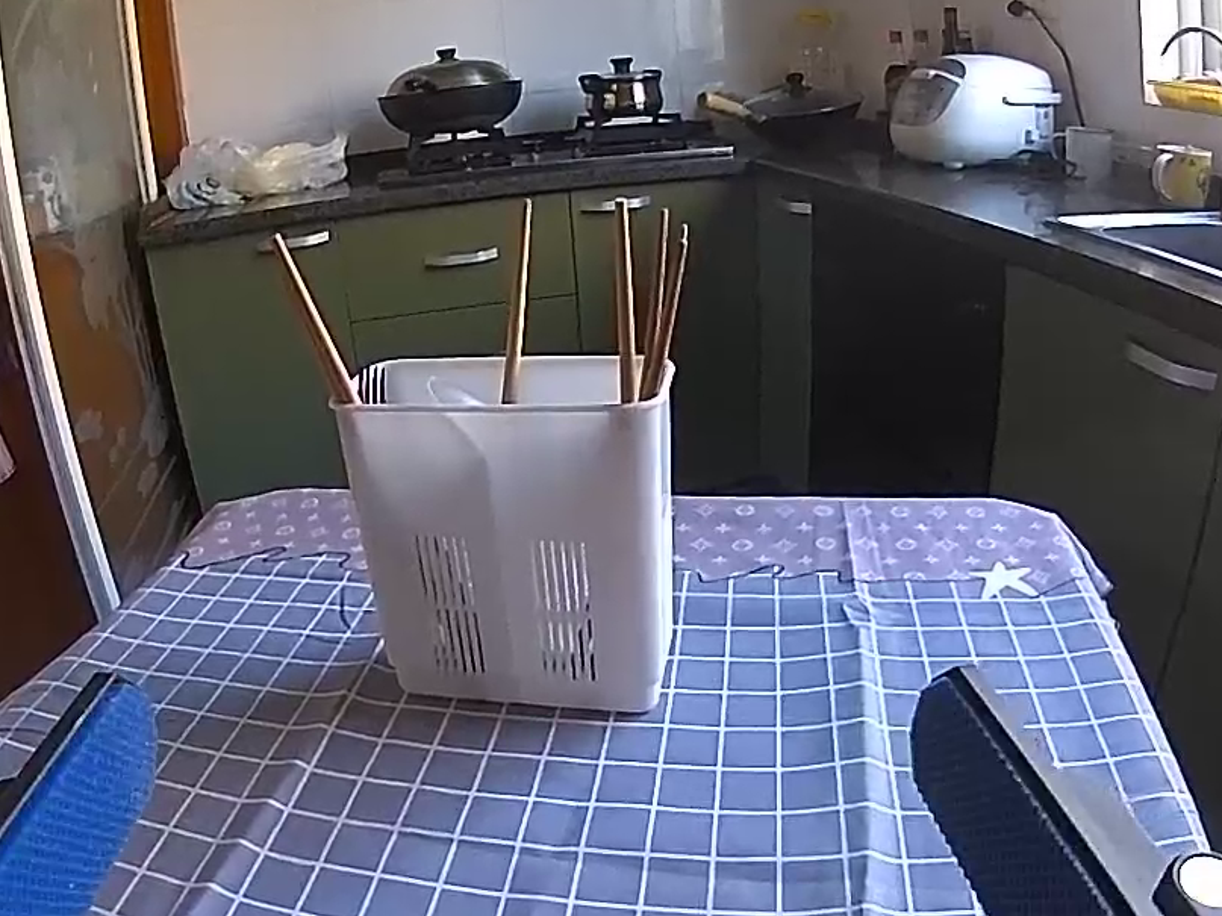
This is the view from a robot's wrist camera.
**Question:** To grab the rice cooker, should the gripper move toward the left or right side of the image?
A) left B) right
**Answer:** B

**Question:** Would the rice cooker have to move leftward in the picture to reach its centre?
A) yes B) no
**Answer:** A

